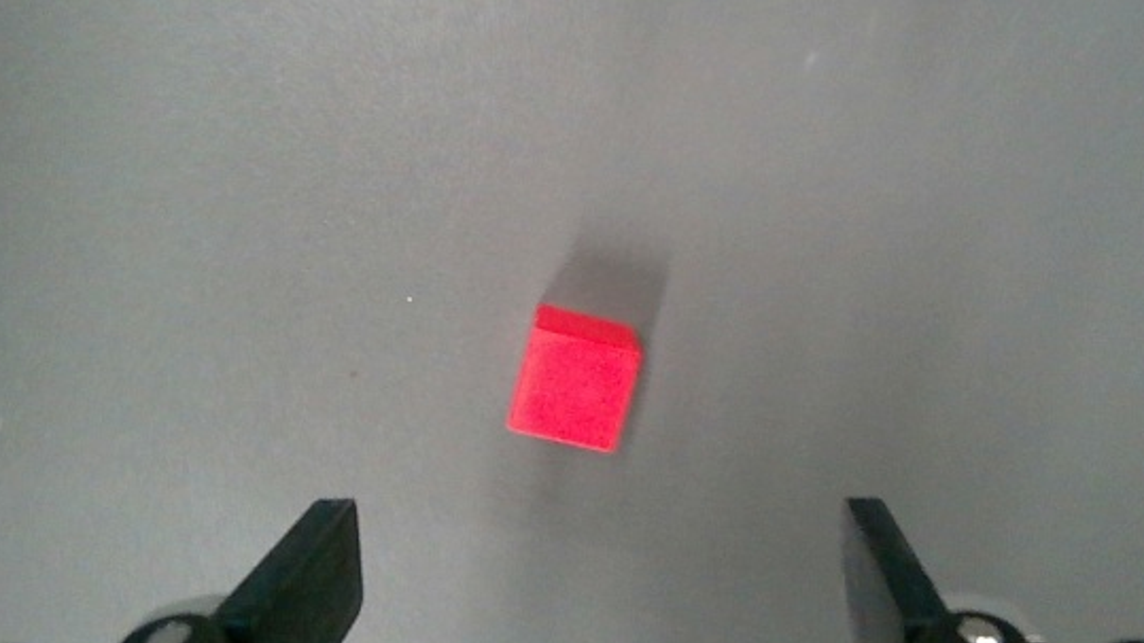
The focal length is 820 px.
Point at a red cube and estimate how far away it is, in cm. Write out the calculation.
Pixel: (578, 374)
Edges: (561, 443), (592, 317)
Apparent span = √((592 - 561)² + (443 - 317)²) = 130 px
Actual span ≈ 4.2 cm
Depth = focal length × actual span / apparent span = 820 × 4.2 / 130 = 26.5 cm
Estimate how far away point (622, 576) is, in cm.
30.4
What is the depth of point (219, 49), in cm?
26.6
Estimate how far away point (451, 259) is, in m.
0.282
